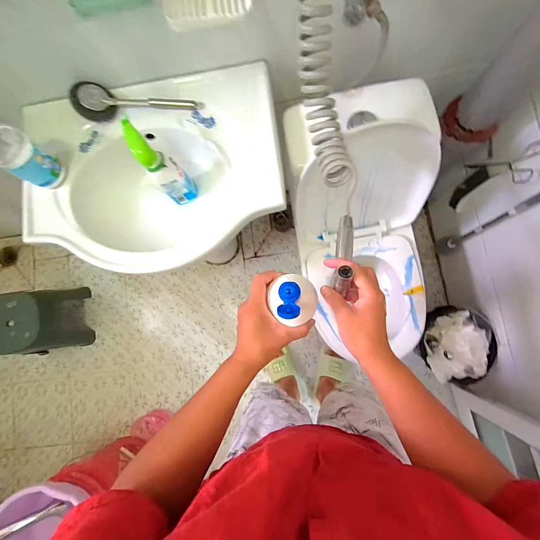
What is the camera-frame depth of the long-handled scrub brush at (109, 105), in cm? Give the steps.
Edges: (71, 86), (200, 109)
Real span across the line of sight: about 29.7 cm
Apparent span = sqrt((200 - 71)^2 + (109 - 86)^2) = 131 px
Focal length: about 280 px
Depth = focal length * real span / apparent span = 280 * 29.7 / 131 = 63.5 cm
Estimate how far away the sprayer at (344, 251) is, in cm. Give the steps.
Edges: (346, 214), (342, 296)
Real span across the line of sight: about 11.7 cm
Apparent span = sqrt((346 - 342)^2 + (296 - 214)^2) = 82 px
Depth = focal length * real span / apparent span = 280 * 11.7 / 82 = 40.0 cm
